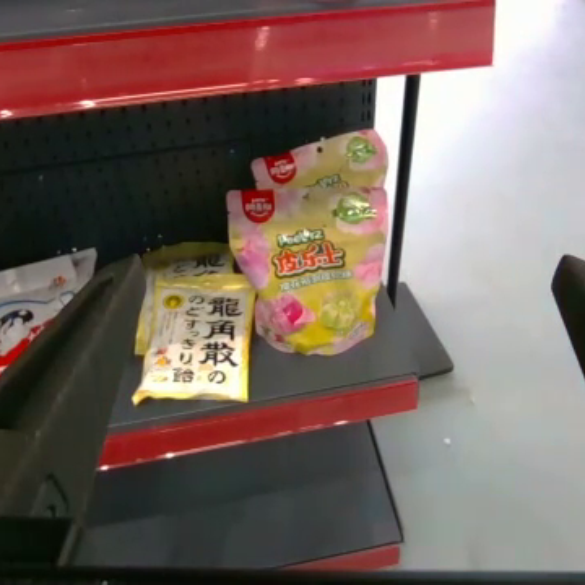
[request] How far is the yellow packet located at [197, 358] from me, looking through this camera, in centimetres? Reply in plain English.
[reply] Looking through the camera, the yellow packet located at [197, 358] is about 63.1 cm away.
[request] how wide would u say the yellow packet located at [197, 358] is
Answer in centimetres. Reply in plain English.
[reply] Side to side, the width of the yellow packet located at [197, 358] is about 11.9 cm.
